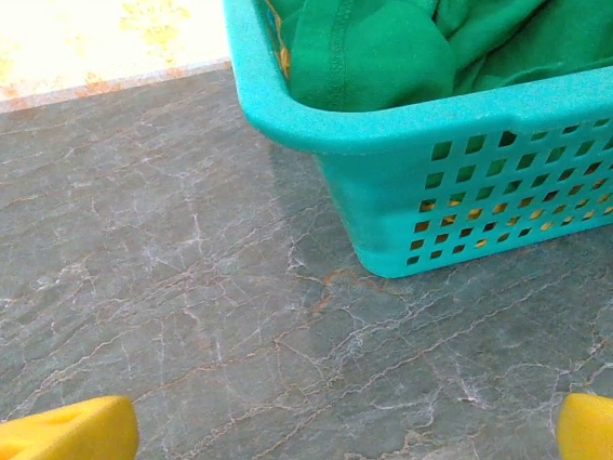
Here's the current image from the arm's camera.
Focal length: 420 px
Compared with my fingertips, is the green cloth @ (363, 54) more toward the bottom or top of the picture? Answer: top
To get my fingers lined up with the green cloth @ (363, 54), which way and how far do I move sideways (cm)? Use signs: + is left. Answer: -0.6
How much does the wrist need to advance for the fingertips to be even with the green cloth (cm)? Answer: 9.9
